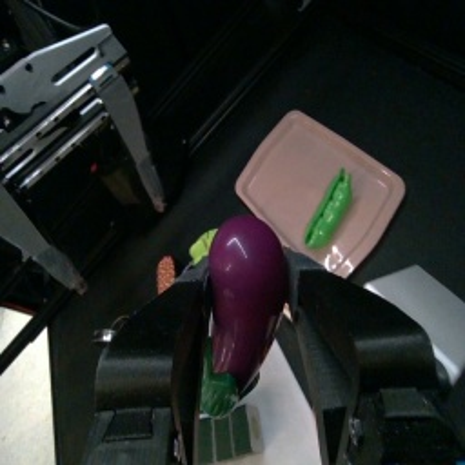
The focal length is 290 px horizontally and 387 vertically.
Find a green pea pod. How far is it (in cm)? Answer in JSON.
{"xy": [329, 211], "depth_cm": 36.7}
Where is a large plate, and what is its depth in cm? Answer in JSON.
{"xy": [376, 204], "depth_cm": 36.1}
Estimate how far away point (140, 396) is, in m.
0.07
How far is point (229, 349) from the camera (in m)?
0.12
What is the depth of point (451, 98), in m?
0.37
